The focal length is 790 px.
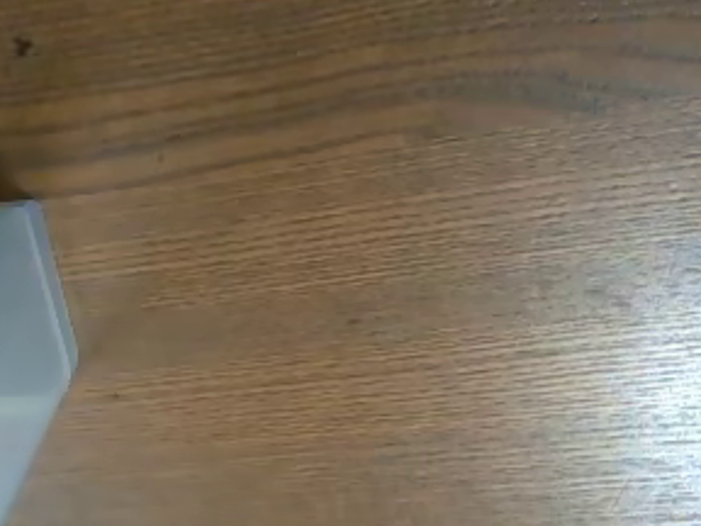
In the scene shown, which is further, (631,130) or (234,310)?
(234,310)

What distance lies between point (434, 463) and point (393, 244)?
3.12 inches

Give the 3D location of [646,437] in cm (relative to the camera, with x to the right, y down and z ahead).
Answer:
(9.4, 5.6, 26.0)

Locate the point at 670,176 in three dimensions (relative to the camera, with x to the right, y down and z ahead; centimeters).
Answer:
(8.9, -2.4, 22.8)

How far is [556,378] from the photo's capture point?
0.253 metres

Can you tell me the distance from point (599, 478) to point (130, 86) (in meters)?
0.194

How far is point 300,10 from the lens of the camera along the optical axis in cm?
21.3

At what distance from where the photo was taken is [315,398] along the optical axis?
0.258m

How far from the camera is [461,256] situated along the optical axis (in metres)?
0.239

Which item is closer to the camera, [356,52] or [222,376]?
[356,52]

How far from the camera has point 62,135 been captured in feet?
0.745

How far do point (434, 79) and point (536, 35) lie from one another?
0.029 m

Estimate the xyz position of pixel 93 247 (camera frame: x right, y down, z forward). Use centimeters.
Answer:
(-8.0, -0.5, 24.0)

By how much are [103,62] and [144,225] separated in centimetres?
5.0

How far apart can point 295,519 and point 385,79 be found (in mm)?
155

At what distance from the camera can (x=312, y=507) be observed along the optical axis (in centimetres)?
27.5

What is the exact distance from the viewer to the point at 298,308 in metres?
0.246

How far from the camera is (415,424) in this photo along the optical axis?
261 mm

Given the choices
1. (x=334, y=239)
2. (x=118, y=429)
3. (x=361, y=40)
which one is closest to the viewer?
(x=361, y=40)

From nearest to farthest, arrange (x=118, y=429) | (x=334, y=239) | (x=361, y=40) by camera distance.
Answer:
(x=361, y=40) < (x=334, y=239) < (x=118, y=429)

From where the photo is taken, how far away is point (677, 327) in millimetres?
245

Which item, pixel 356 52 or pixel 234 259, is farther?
pixel 234 259

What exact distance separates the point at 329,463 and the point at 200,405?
48mm
